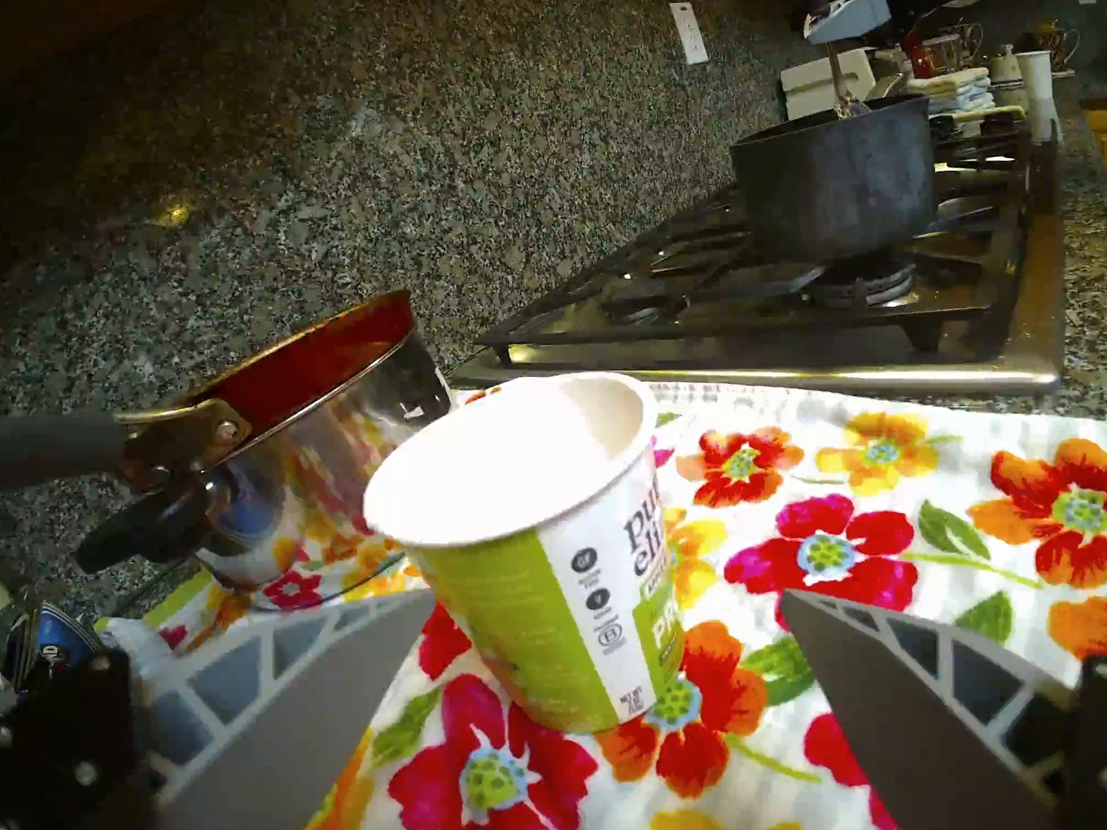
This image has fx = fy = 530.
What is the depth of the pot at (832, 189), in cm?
36.1
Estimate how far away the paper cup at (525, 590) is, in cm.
17.7
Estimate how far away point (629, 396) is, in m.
0.158
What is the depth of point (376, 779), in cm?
17.7
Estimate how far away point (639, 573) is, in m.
0.141
